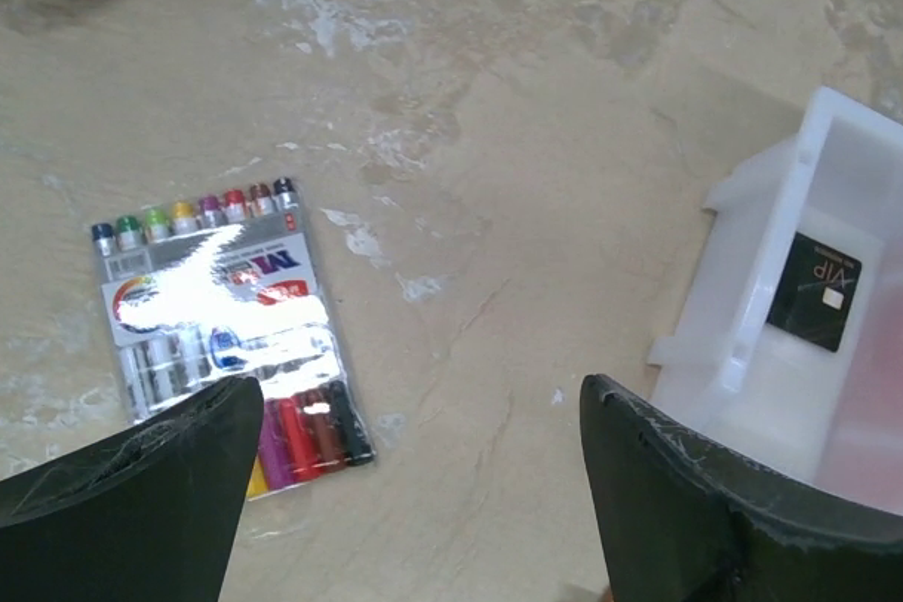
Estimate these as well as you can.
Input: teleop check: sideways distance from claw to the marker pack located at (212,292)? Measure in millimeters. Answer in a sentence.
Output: Measured left/right from the fingertips, the marker pack located at (212,292) sits 101 mm to the left.
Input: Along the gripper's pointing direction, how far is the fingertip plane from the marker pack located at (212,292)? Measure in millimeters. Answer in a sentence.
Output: The fingertips would draw level with the marker pack located at (212,292) after a forward move of 112 mm.
